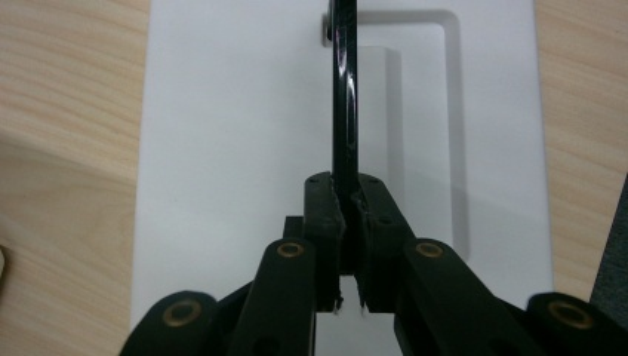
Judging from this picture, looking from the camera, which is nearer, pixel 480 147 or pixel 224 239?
pixel 224 239

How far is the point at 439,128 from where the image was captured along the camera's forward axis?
154 mm

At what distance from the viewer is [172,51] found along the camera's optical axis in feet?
0.48

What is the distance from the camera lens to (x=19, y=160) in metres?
0.17

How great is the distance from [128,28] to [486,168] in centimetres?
20.1

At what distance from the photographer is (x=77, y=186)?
0.556 feet

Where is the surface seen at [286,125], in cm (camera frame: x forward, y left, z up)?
(14.2, 1.1, 2.4)

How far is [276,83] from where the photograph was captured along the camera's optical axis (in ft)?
0.47

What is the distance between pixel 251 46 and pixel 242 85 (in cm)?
1.8

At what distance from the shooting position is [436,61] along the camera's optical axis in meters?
0.16

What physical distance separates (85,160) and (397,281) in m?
0.17

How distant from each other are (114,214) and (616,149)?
254 mm

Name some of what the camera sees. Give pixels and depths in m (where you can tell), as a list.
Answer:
- handle (342, 95)
- lid (222, 134): 0.141 m

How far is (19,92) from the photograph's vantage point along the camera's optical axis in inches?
6.95

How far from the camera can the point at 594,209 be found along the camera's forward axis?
15.4 cm

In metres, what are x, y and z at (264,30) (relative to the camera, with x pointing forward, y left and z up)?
(0.142, 0.021, 0.066)

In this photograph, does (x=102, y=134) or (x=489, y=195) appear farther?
(x=102, y=134)
